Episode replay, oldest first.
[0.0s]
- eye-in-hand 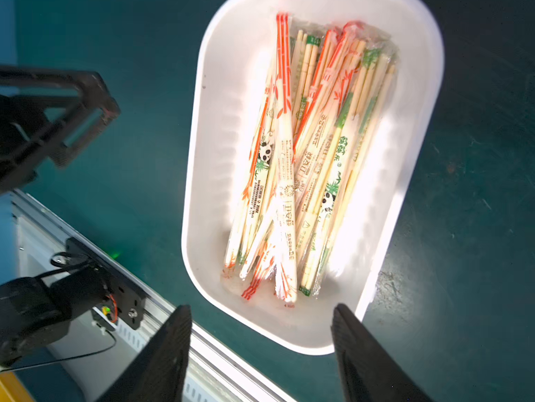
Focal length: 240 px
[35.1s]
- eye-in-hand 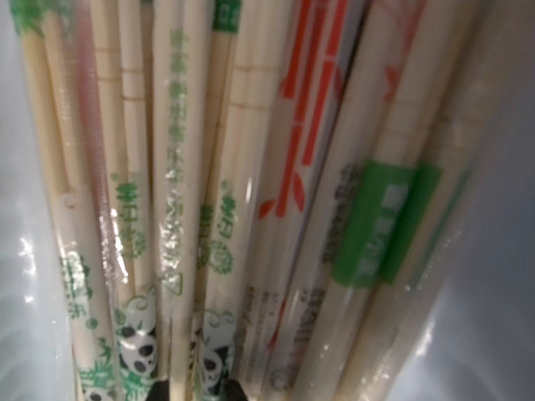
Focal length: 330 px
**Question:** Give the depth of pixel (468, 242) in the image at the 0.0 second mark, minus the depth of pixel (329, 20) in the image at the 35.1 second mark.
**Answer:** 12.2 cm

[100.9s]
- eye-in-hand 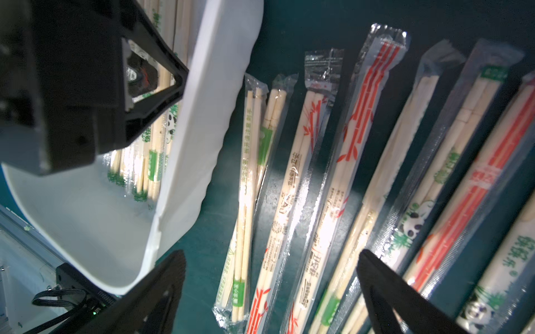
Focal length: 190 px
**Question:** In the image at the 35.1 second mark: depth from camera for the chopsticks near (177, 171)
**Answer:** 7.0 cm

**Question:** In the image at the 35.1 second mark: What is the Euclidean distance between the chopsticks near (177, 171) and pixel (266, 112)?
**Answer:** 2.2 cm

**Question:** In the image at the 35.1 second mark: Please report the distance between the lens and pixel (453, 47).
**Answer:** 7.6 cm

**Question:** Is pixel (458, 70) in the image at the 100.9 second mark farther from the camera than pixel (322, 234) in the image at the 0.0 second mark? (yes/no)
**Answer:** no

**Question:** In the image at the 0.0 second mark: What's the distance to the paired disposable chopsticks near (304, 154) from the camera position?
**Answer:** 20.6 cm

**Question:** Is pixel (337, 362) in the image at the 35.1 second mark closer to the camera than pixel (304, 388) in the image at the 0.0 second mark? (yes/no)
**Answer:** yes

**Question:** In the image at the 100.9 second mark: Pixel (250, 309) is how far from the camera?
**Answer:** 17.7 cm

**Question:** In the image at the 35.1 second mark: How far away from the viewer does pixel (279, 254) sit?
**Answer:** 8.1 cm

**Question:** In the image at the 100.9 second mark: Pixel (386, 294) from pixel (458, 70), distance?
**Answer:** 11.4 cm

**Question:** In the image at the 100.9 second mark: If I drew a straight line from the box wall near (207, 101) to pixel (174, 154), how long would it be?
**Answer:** 3.2 cm

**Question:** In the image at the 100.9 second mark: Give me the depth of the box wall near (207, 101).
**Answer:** 10.1 cm

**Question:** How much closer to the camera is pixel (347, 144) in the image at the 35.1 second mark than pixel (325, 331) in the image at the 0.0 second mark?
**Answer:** 12.1 cm

